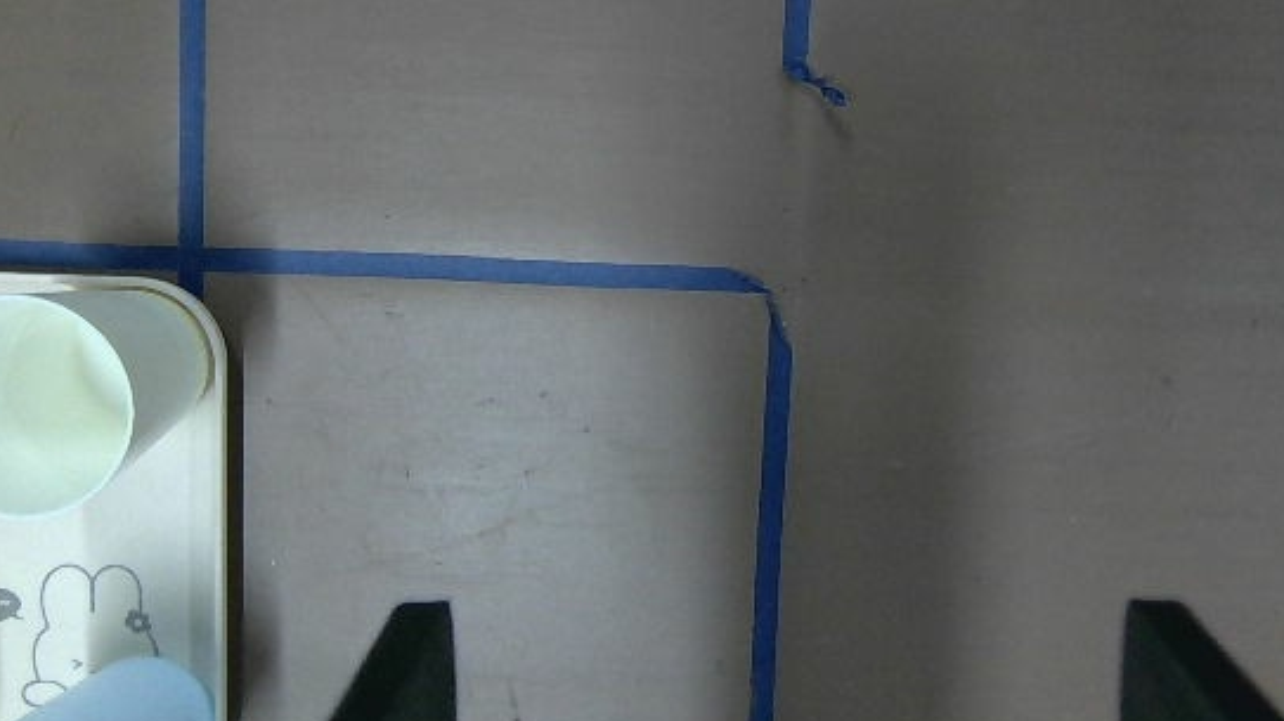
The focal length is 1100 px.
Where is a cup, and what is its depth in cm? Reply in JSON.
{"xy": [69, 379], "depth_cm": 44.9}
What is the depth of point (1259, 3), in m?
0.441
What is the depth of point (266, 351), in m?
0.450
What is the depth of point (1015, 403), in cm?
45.4
